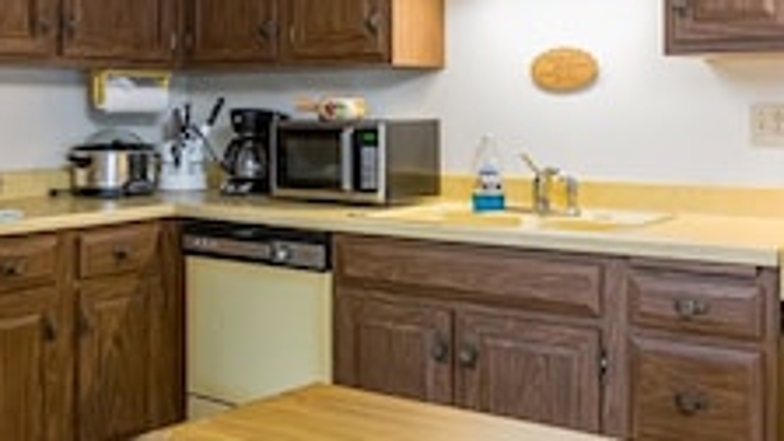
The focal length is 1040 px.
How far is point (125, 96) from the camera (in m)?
4.102
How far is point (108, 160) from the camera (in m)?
3.967
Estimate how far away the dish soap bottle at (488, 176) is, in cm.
352.1
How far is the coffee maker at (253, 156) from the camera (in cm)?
405.5
